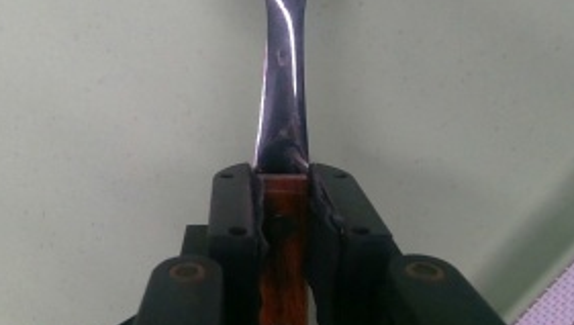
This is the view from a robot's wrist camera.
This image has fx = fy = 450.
please estimate depth for the spot at pixel 380,19
0.123 m

please estimate depth for the spot at pixel 397,48
0.124 m

How far is it from the spot at pixel 499,25 over to the spot at pixel 380,19?
0.030 m

Estimate the camera's range to the spot at pixel 532,276.
0.121 m

How far from the camera would you say the spot at pixel 168,217 is?
0.132 m

Depth of the spot at pixel 1,33 from the viewer?
0.128 m

Report the depth value at the spot at pixel 499,25.
0.122 m

